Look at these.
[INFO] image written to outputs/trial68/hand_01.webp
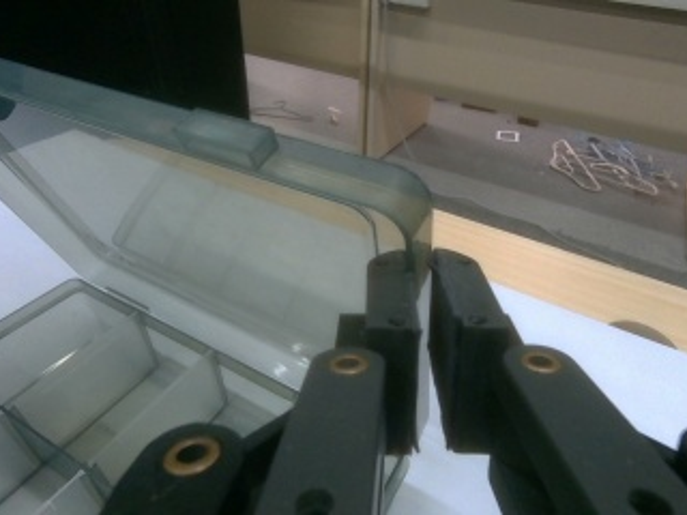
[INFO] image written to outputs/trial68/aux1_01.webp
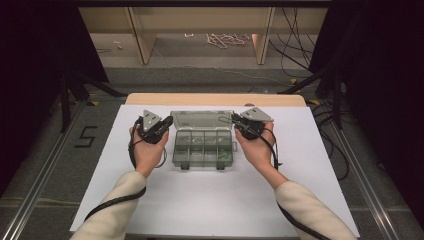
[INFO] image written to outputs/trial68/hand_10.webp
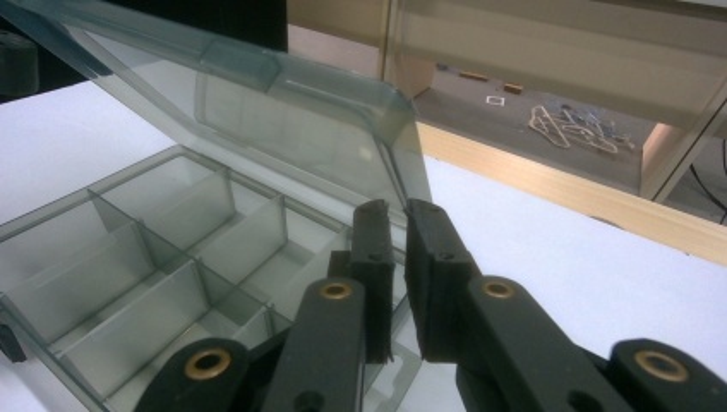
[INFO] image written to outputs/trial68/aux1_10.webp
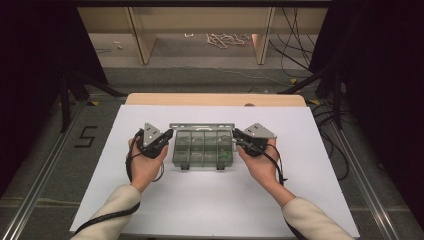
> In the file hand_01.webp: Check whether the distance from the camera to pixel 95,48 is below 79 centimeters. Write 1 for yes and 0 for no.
0
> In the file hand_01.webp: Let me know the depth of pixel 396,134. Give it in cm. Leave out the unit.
192.8
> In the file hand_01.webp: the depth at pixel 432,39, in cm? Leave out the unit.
145.5
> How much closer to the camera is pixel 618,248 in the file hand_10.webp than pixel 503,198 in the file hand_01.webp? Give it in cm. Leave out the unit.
140.3
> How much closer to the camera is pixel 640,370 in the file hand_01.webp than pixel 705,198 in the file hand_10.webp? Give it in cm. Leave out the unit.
122.7
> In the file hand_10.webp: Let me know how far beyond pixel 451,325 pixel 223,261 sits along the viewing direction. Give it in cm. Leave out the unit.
12.5
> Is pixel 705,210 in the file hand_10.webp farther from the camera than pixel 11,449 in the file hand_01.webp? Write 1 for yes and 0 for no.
1
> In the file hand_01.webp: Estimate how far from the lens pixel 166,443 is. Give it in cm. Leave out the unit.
5.8
